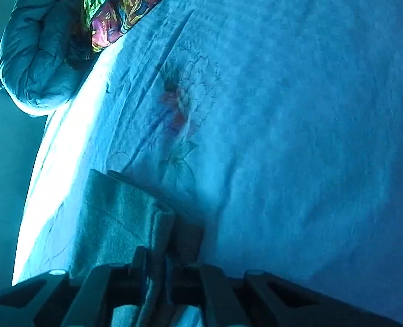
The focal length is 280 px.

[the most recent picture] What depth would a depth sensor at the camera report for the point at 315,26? Approximately 4.8 in.
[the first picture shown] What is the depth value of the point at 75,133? Maybe 19.1 in.
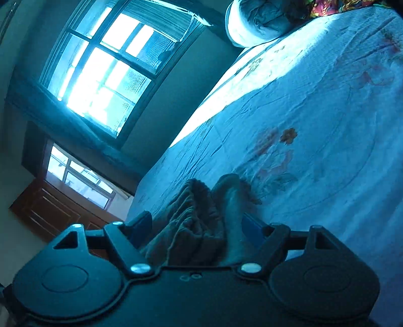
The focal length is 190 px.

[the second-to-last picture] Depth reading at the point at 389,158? About 3.2 in from the camera.
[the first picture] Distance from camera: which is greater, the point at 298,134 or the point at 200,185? Farther: the point at 200,185
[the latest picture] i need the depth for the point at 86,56 Somewhere near 58.2 in.
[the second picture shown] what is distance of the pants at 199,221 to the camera Roughly 10.1 in from the viewpoint.
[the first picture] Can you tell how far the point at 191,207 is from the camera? The camera is 6.2 in from the point at 191,207.
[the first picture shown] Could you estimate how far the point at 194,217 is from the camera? The camera is 5.8 in from the point at 194,217.
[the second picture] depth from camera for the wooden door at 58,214 It's roughly 77.3 in from the lens.
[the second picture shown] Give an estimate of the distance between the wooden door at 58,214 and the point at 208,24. ~110.4 in
